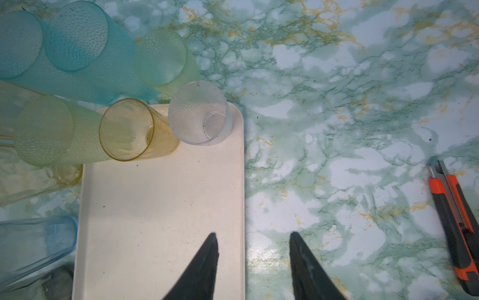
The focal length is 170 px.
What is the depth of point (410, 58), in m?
0.266
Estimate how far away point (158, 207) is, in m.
0.272
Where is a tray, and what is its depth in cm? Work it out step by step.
Pixel: (155, 204)
Edges: (81, 201), (244, 201)
Size in the image = 244 - 81 = 163 px
Real size: about 27.3 cm
Distance from the camera = focal length * real size / size in the image = 170 * 27.3 / 163 = 28.5 cm
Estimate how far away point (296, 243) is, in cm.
8.4
